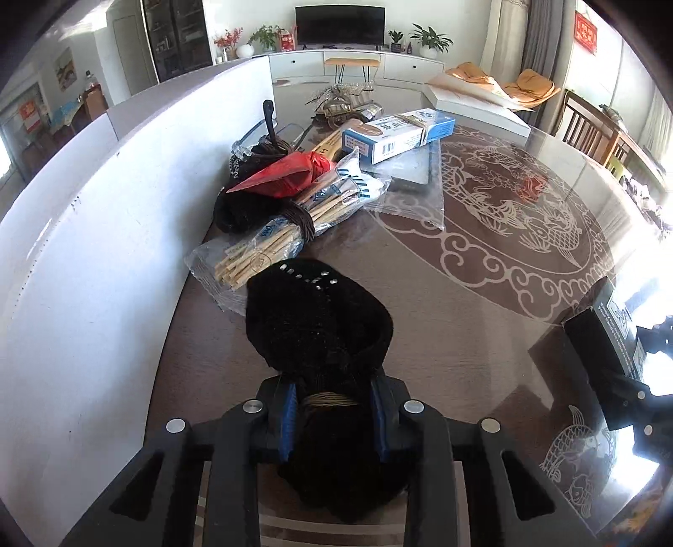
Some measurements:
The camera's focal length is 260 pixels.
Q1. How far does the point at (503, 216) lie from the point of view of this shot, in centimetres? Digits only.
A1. 20.5

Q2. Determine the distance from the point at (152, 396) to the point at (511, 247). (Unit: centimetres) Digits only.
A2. 29.7

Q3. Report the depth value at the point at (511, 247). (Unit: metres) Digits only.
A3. 0.184

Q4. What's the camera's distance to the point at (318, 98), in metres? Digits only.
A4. 0.274

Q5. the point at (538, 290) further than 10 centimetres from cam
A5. Yes

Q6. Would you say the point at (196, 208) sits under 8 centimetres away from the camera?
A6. No

